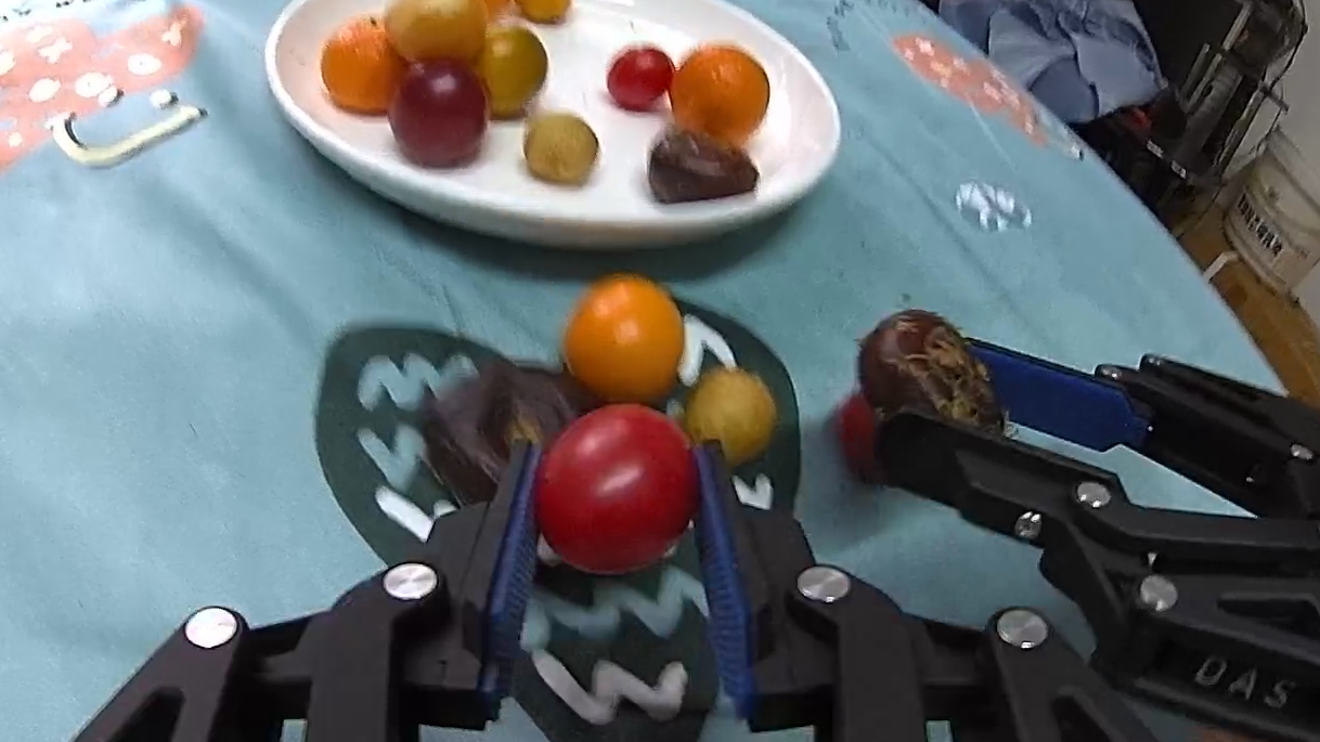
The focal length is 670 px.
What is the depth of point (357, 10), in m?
0.29
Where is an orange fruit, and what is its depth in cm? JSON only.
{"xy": [628, 330], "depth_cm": 17.5}
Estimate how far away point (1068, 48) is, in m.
0.87
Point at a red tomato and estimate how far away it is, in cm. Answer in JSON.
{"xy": [616, 487], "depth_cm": 10.2}
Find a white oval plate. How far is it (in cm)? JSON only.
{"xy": [622, 3], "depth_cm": 36.7}
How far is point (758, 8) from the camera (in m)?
0.43
